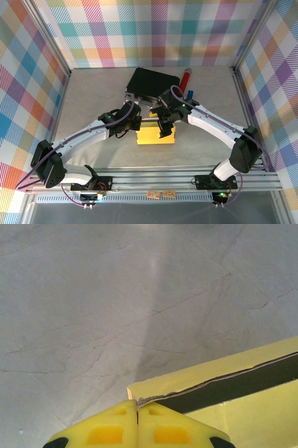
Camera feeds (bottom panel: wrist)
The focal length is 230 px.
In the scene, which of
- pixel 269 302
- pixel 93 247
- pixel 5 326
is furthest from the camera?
pixel 269 302

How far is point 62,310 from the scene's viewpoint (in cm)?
22.0

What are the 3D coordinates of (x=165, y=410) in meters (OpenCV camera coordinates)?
(0.006, 0.026, 0.081)

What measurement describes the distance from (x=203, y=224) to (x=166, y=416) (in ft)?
0.81

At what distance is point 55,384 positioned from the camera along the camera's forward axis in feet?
0.69

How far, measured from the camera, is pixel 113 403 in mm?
221

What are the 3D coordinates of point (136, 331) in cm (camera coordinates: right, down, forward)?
(-1.3, -0.5, 23.3)

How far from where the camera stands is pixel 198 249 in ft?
0.84

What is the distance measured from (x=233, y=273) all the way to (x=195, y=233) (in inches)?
2.49

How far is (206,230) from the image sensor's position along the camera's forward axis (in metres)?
0.26

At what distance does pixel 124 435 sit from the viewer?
68 mm

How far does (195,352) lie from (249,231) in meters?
0.16

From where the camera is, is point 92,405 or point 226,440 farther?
point 92,405

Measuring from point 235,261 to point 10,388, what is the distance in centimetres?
27.3

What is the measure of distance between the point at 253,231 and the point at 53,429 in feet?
1.02

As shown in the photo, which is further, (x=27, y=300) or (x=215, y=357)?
(x=215, y=357)

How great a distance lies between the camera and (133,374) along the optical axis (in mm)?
227

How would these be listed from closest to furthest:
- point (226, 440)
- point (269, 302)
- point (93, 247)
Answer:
point (226, 440) < point (93, 247) < point (269, 302)

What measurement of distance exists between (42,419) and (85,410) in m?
0.04

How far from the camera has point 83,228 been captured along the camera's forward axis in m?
0.23

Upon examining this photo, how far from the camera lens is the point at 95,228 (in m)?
0.23

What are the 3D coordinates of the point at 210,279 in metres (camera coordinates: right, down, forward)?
(0.069, -0.063, 0.256)
